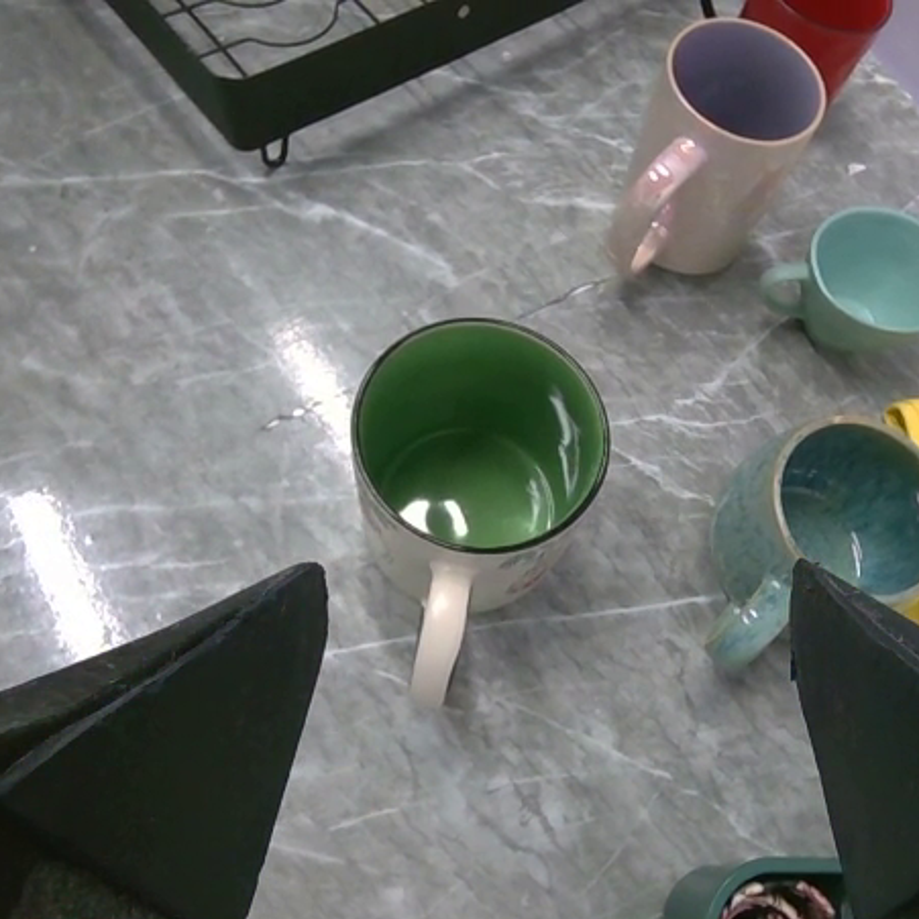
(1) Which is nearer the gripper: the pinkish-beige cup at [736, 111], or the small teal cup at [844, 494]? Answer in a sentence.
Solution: Of the two candidates, the pinkish-beige cup at [736, 111] and the small teal cup at [844, 494], the one nearest the TCP is the small teal cup.
